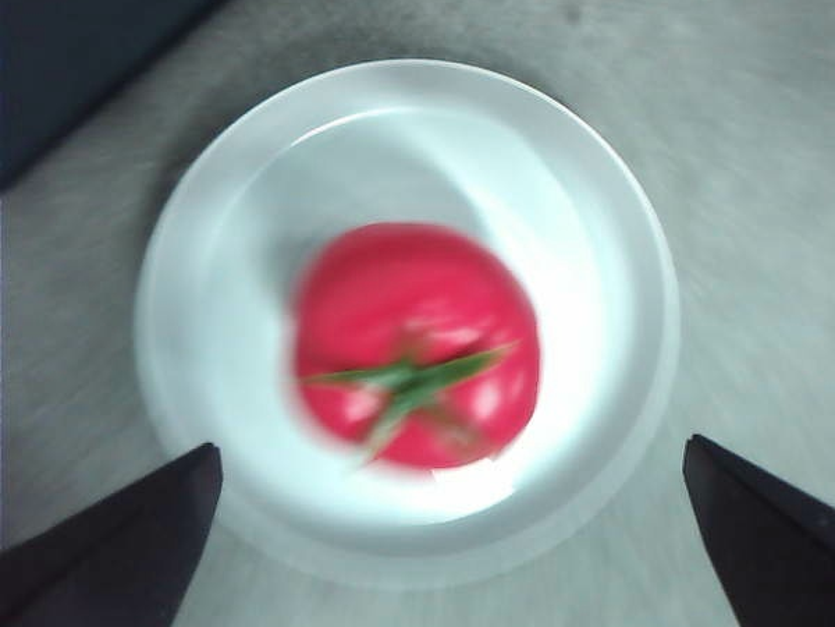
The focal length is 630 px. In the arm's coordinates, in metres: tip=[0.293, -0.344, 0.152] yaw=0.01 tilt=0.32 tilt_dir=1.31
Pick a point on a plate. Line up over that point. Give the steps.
Plate: pixel (613, 220)
Going straight down, the gripper lands at: (442, 400)
Offset right in the picture ≈ 0.068 m
Offset up in the picture ≈ 0.055 m
Picture right, in the arm's axes = (cos(yaw), sin(yaw)) = (cos(0.01), sin(0.01)) = (1.000, 0.010)
Picture up, in the arm's axes = (-sin(yaw), cos(yaw)) = (-0.010, 1.000)
Move = offset right × picture right + offset up × picture up = 0.068 × (1.000, 0.010) + 0.055 × (-0.010, 1.000) = (0.067, 0.056) m
Goal = tip + move = (0.293, -0.344) + (0.067, 0.056) = (0.360, -0.288) m
Length of the move = √(0.067² + 0.056²) = 0.087 m
Already lined up (within 0.02 m)? 0.087 ≥ 0.02, so no
